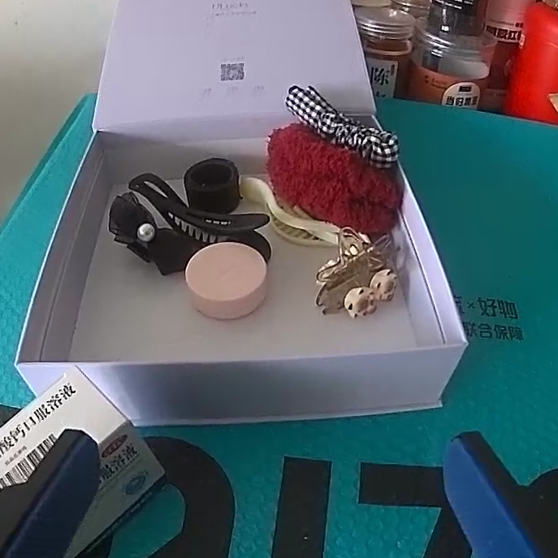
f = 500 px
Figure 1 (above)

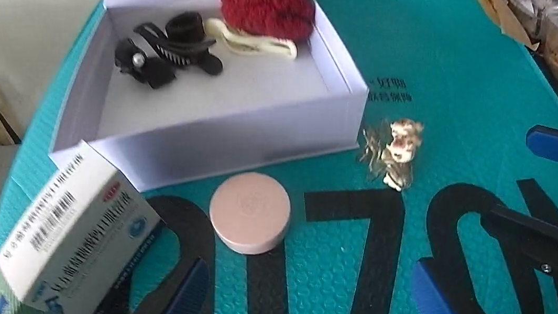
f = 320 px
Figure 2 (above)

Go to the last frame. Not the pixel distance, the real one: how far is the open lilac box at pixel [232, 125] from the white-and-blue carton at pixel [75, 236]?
around 0.116 m

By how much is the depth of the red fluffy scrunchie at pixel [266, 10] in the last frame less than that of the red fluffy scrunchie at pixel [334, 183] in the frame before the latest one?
0.047 m

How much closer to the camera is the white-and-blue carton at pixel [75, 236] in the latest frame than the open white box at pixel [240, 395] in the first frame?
0.120 m

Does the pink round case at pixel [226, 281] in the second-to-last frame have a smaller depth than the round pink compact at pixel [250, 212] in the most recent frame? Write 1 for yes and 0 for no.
0

